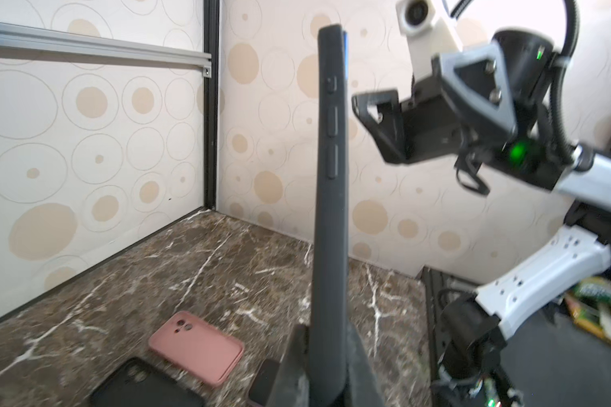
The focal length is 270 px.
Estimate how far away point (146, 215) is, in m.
0.73
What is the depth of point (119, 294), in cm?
53.2
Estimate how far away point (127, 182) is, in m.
0.66
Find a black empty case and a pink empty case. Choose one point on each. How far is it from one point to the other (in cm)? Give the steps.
Black empty case: at (146, 395), depth ≈ 38.5 cm
Pink empty case: at (197, 345), depth ≈ 46.1 cm
Gap in the image plane ≈ 4.6 cm
Depth gap = 46.1 - 38.5 = 7.6 cm
Straight-line distance = sqrt(gap in the image plane^2 + depth gap^2) = sqrt(4.6^2 + 7.6^2) = 8.9 cm
